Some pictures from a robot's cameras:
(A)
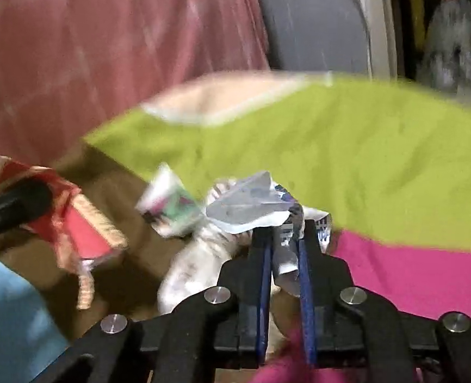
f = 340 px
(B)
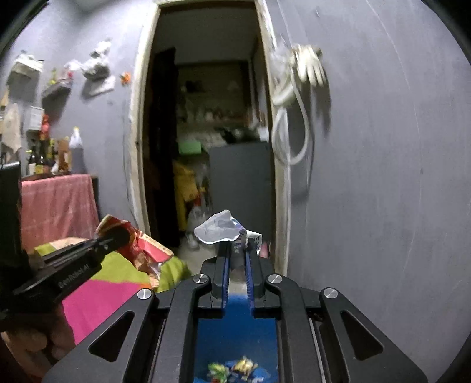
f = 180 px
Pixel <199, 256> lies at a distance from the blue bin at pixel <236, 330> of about 109 centimeters.
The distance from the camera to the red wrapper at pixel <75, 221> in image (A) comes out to 16 centimeters.
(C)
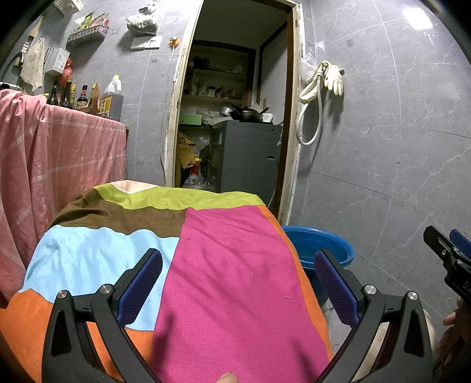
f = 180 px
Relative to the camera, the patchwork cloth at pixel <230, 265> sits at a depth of 23 centimeters.
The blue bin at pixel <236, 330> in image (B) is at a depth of 39 centimeters.
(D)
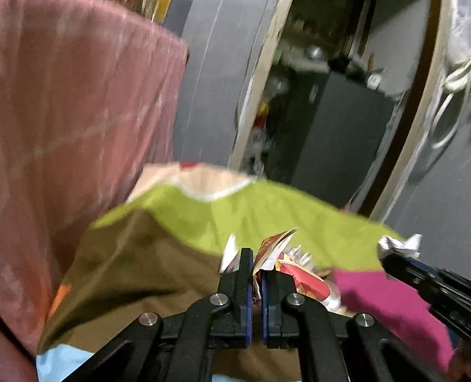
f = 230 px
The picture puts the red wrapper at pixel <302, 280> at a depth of 12 centimeters.
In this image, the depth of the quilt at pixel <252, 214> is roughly 32 centimeters.
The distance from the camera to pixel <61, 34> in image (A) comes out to 31 centimeters.
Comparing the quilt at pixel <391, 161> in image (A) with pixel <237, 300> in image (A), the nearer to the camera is pixel <237, 300> in image (A).
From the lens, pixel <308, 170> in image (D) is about 118 centimeters away.
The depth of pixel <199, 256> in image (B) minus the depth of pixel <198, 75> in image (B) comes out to -45 centimeters.
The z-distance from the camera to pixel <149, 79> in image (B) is 80 centimeters.
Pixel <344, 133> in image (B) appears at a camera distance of 50 centimeters.
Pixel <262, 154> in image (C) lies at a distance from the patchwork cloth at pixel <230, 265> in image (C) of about 126 centimeters.
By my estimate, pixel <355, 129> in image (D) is 107 centimeters from the camera.
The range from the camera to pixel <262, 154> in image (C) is 139 centimeters.
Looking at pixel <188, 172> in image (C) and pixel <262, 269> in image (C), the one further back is pixel <188, 172> in image (C).
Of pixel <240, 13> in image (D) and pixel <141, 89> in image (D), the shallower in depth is pixel <141, 89> in image (D).
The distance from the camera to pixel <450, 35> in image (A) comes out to 111 centimeters.
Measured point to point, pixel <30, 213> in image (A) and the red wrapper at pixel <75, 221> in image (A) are 3 centimeters apart.
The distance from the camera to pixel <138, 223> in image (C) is 28 centimeters.
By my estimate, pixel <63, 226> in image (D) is 21 centimeters from the camera.
